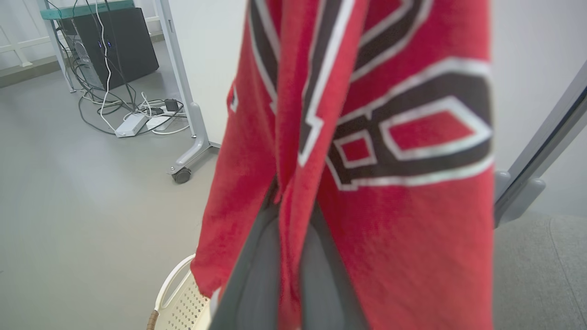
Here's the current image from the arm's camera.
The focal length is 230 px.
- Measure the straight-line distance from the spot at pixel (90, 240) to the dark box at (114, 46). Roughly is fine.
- 1362mm
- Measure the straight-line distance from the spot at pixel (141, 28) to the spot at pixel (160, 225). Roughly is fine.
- 1585mm
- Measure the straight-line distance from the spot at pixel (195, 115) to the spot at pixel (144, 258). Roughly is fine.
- 491mm
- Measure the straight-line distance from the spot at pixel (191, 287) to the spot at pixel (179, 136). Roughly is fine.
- 804mm
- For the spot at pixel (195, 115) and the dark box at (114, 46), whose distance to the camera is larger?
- the dark box at (114, 46)
